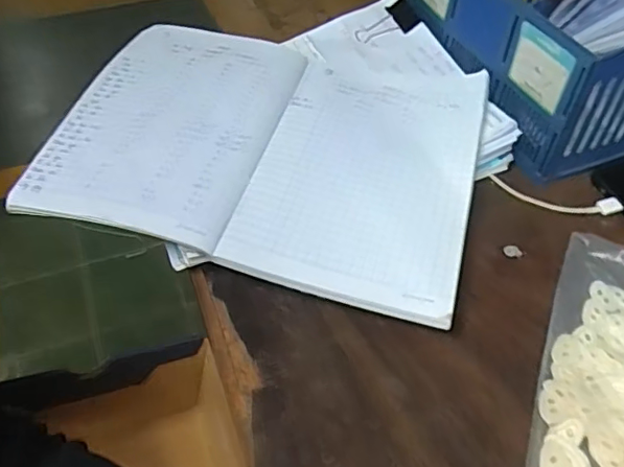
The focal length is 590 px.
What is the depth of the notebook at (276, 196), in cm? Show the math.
Edge pixels: (14, 184), (464, 253)
True span: about 38.2 cm
Apparent span = sqrt((464 - 14)^2 + (253 - 184)^2) = 455 px
Depth = focal length * true span / apparent span = 590 * 38.2 / 455 = 49.5 cm
